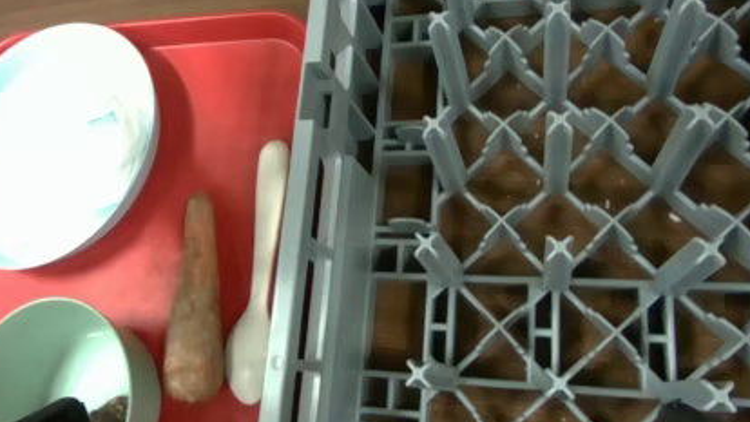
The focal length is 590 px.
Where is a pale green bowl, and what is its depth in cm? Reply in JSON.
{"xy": [53, 354], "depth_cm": 36.5}
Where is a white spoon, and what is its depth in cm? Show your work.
Pixel: (245, 359)
Edge pixels: (241, 400), (270, 141)
Apparent size = sqrt((270 - 241)^2 + (400 - 141)^2) = 261 px
Actual size: about 15.6 cm
Distance = focal length * actual size / apparent size = 590 * 15.6 / 261 = 35.3 cm
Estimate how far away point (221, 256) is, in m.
0.36
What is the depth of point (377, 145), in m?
0.34
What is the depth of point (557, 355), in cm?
28.5
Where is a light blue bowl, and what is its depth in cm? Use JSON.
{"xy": [53, 134], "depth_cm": 43.2}
